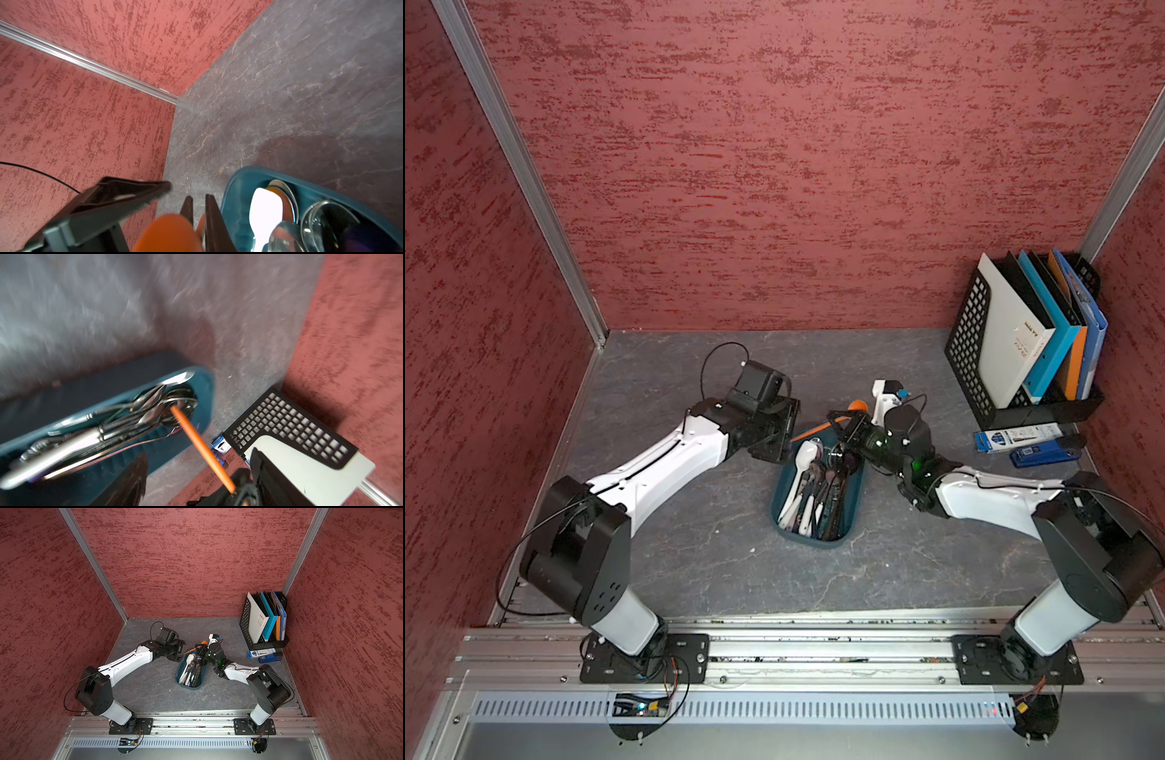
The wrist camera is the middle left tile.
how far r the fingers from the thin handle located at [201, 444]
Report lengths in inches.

1.5 inches away.

